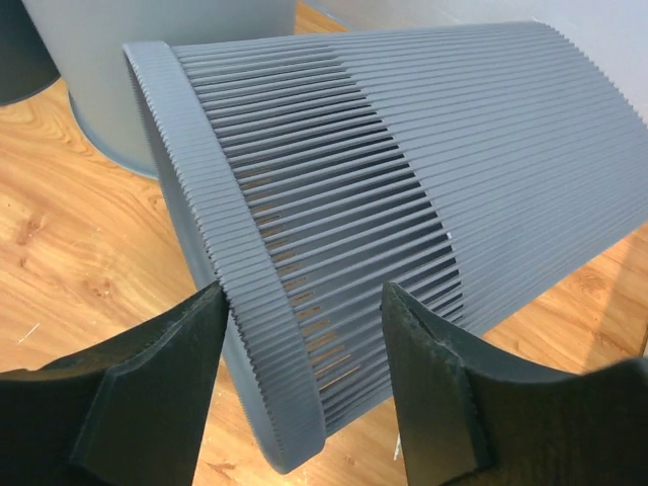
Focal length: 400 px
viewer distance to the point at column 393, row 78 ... 0.206 metres.
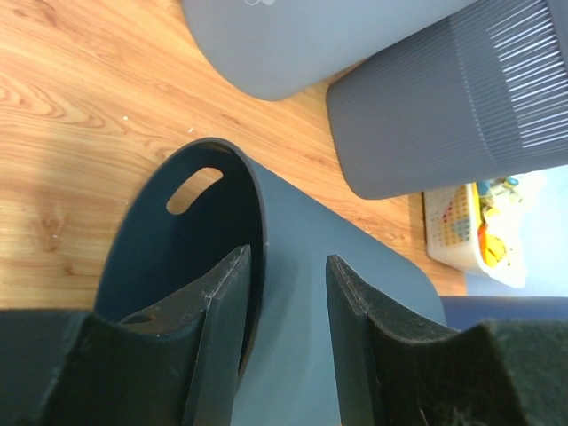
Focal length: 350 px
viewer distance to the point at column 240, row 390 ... 0.135 metres.
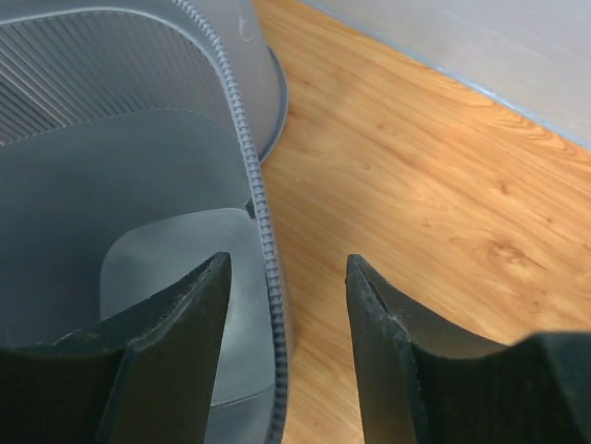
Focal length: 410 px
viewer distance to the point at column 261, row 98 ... 0.408 metres.
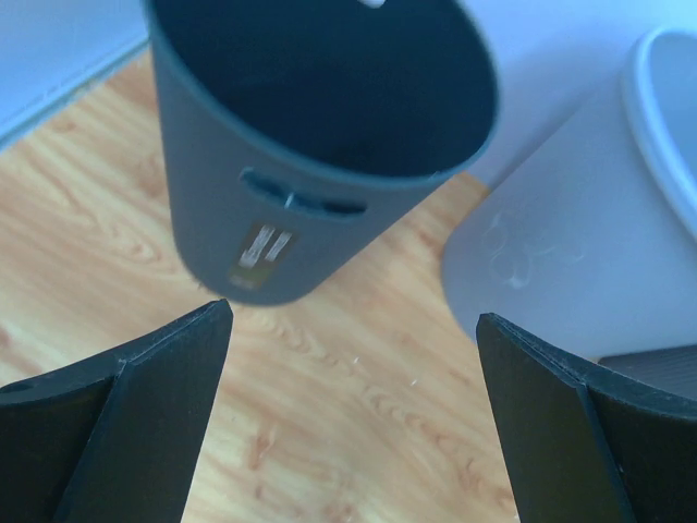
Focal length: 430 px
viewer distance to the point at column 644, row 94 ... 0.256 metres.
